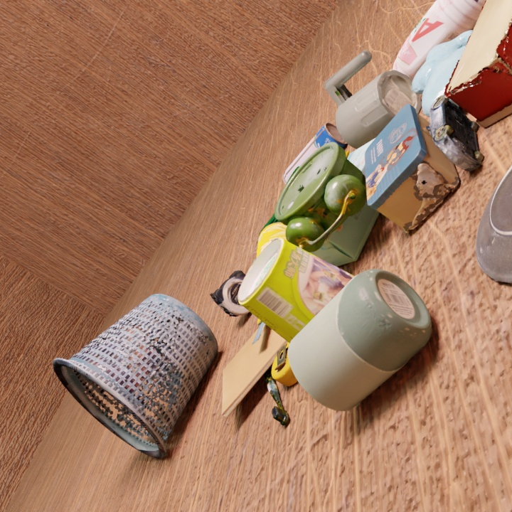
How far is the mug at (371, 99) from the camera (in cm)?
94.8
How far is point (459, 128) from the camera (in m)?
0.670
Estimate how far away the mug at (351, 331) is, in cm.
57.3
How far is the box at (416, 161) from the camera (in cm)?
75.0
